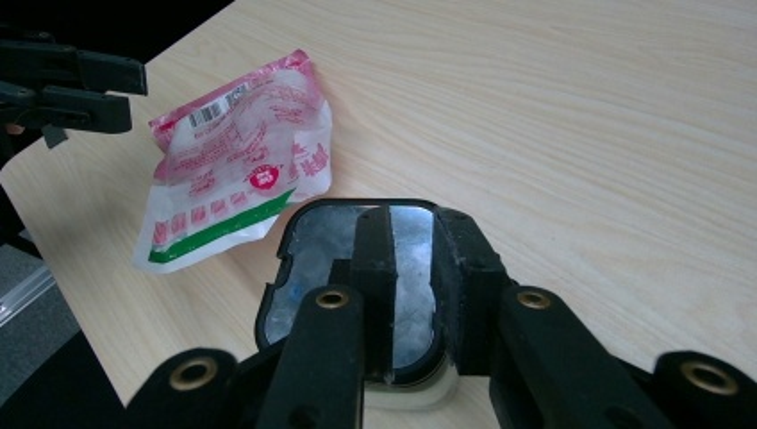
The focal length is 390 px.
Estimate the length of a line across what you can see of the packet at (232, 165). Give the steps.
Actual size ≈ 13.7 cm
Opposite edges: (146, 208), (331, 118)
Size in pixels = √((331 - 146)² + (208 - 118)²) = 206 px
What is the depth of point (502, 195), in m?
0.257
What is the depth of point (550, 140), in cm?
27.2
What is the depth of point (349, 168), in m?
0.299
